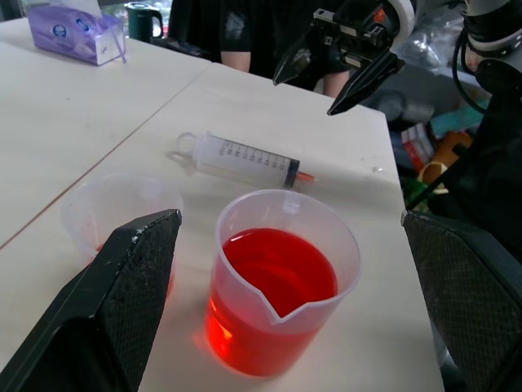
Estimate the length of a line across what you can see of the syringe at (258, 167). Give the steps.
Actual size ≈ 18.7 cm
Endpoints: (177, 144), (311, 182)
Apparent size = sqrt((311 - 177)^2 + (182 - 144)^2) = 139 px
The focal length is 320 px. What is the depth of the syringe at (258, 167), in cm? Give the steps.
Distance = focal length * actual size / apparent size = 320 * 18.7 / 139 = 43.1 cm
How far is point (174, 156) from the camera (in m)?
0.41
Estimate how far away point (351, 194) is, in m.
0.43
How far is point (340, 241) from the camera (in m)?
0.23
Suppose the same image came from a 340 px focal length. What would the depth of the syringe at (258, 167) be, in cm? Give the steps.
Distance = focal length * actual size / apparent size = 340 * 18.7 / 139 = 45.7 cm
